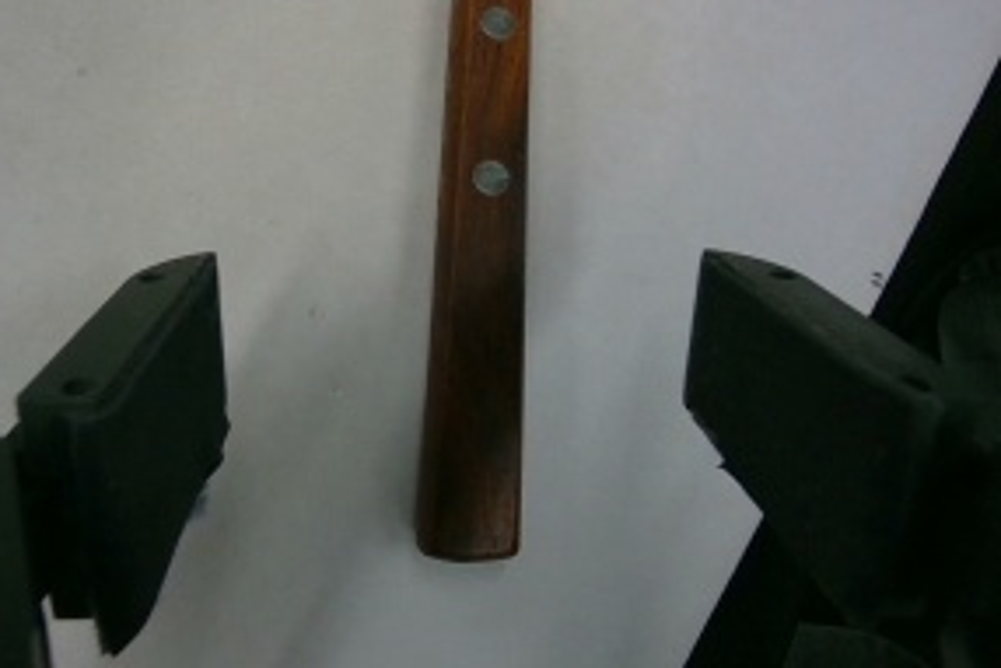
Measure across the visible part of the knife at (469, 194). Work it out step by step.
Physical size ≈ 1.4 cm
Opposite edges: (439, 194), (523, 196)
Size in the image = √((523 - 439)² + (196 - 194)²) = 84 px
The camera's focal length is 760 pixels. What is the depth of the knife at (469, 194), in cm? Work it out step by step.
Depth = focal length · physical size / size in the image = 760 · 1.4 / 84 = 12.7 cm
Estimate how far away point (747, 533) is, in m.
0.136
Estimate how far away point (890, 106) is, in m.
0.149
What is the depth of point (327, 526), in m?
0.126
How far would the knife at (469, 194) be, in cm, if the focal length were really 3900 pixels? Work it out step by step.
Depth = focal length · physical size / size in the image = 3900 · 1.4 / 84 = 65.0 cm
